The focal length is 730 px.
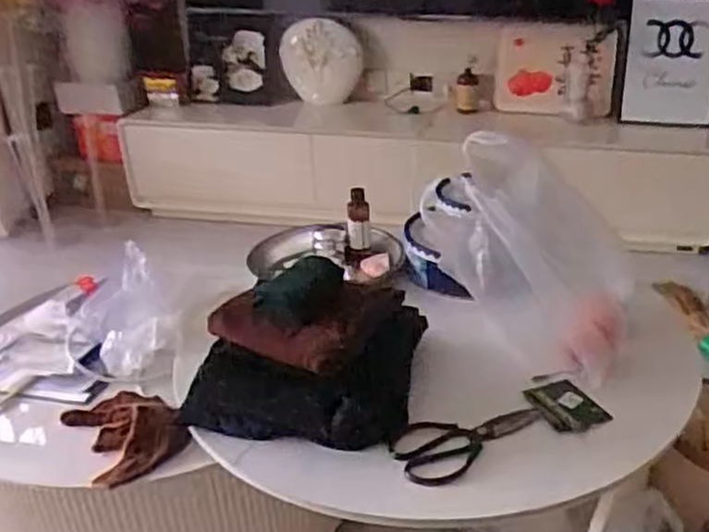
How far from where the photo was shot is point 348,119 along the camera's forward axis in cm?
250.3

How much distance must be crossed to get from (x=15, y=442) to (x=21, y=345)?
7.71 inches

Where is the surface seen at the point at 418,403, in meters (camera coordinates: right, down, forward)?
(0.103, 0.218, 1.152)

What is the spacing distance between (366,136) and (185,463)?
1.571 metres

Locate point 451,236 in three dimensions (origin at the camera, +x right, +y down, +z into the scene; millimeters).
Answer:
(157, -47, 1166)

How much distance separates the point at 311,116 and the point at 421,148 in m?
0.431

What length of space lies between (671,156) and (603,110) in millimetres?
319

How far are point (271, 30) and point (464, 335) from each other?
1.612 m

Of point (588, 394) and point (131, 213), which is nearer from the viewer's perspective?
point (588, 394)

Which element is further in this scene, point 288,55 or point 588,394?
point 288,55

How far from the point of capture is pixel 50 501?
1.109 meters

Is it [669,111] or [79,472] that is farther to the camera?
[669,111]

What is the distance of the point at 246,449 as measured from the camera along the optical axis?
951 mm

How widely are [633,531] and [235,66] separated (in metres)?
2.028

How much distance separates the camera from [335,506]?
83.4cm

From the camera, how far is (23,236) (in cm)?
255.7

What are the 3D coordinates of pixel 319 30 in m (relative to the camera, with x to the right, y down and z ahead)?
(-0.102, -0.742, 2.379)

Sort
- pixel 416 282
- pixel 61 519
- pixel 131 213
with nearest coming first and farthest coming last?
pixel 61 519 < pixel 416 282 < pixel 131 213

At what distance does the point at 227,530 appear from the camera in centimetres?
110.1

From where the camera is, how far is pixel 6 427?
1.161m

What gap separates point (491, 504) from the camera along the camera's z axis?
0.814 metres

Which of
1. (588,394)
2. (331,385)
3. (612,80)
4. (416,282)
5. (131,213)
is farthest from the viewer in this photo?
(131,213)

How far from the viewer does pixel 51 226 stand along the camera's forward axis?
254.7 centimetres
